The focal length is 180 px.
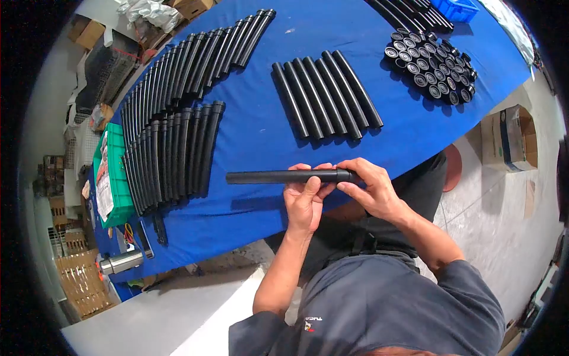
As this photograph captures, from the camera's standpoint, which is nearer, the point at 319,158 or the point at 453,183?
the point at 319,158

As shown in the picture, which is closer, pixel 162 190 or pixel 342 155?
pixel 342 155

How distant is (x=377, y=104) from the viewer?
1.153 ft

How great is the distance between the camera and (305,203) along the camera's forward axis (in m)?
0.323

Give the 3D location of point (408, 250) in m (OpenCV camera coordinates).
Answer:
(0.316, 0.194, 0.402)

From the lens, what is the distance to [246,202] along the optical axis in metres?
0.427

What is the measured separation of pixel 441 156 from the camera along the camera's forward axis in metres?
0.390

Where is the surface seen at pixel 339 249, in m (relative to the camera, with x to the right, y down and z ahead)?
(0.115, 0.175, 0.430)

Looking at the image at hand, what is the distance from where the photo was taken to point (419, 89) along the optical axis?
1.066ft

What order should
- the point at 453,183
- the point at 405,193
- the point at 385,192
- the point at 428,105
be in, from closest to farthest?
1. the point at 385,192
2. the point at 428,105
3. the point at 405,193
4. the point at 453,183

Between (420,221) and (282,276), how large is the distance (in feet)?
0.980

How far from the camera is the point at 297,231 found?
0.337 m

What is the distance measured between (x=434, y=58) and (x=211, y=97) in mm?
626

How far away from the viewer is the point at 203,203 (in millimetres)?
448

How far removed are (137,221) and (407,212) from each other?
0.905m

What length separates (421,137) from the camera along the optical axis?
33.9 cm

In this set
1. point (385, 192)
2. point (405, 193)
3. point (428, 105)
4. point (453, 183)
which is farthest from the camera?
point (453, 183)

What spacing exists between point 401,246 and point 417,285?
0.585 ft

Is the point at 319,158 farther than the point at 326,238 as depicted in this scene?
No

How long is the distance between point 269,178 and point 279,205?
0.305 feet

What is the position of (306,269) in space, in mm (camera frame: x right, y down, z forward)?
(32, 234, 440)

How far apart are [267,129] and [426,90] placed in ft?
1.367

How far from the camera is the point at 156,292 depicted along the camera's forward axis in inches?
33.49
